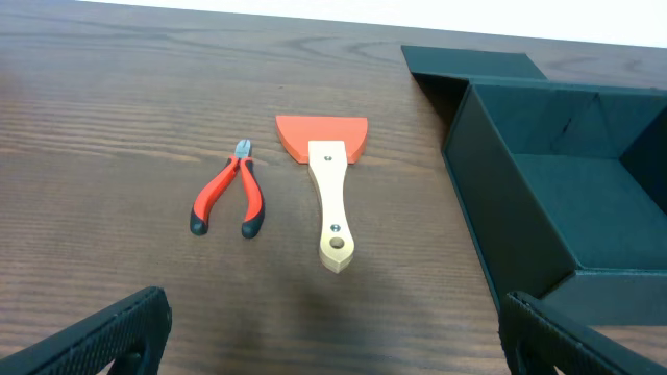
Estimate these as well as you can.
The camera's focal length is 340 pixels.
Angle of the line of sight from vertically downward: 43°
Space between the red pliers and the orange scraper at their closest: 28 millimetres
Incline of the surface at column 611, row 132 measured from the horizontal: 89°
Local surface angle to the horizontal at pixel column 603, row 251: 1°
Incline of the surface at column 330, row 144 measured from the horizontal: 7°
